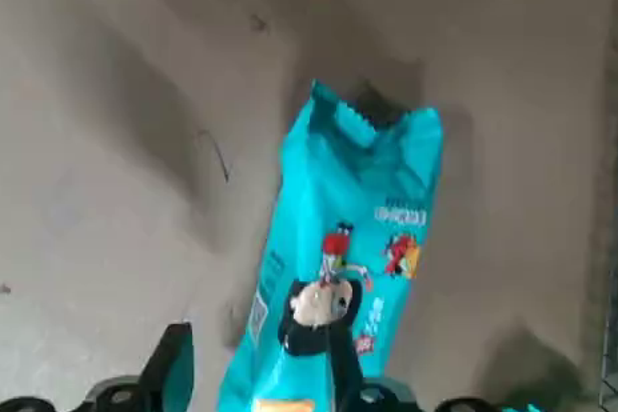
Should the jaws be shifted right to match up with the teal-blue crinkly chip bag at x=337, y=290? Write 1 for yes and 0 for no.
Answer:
1
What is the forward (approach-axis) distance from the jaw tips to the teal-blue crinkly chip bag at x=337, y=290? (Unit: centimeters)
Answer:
1.1
